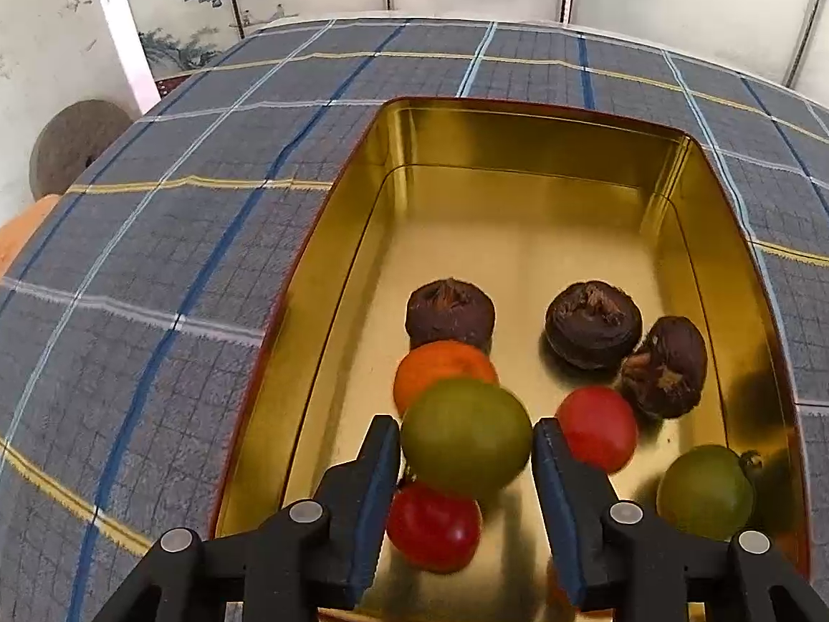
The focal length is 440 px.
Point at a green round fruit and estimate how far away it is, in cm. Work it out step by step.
Location: (466, 435)
Endpoints: (401, 429), (530, 446)
Span in pixels = √((530 − 401)² + (446 − 429)²) = 130 px
Physical span ≈ 3.3 cm
Distance = focal length × physical span ÷ span in pixels = 440 × 3.3 ÷ 130 = 11.2 cm
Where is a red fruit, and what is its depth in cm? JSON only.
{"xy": [597, 422], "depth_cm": 13.8}
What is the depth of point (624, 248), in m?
0.222
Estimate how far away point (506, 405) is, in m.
0.110
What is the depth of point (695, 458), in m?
0.128
